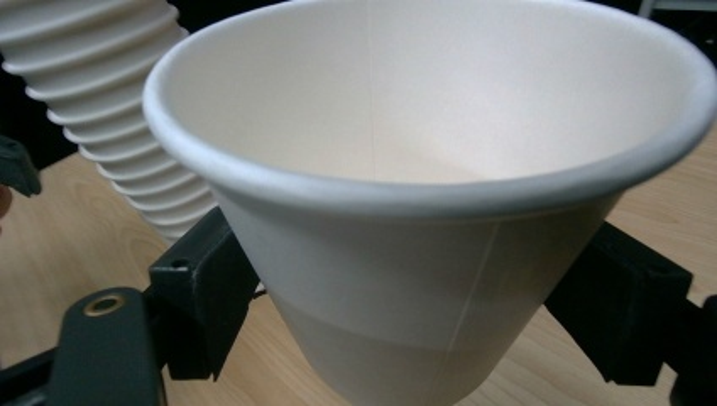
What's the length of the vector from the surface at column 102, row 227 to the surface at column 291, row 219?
around 448 millimetres
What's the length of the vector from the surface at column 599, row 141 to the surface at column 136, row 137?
around 219 millimetres
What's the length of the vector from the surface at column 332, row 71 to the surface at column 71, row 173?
around 560 millimetres
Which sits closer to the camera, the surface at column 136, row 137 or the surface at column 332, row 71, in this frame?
the surface at column 332, row 71
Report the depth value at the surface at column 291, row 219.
around 44 millimetres
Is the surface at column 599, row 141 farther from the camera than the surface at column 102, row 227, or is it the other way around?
the surface at column 102, row 227
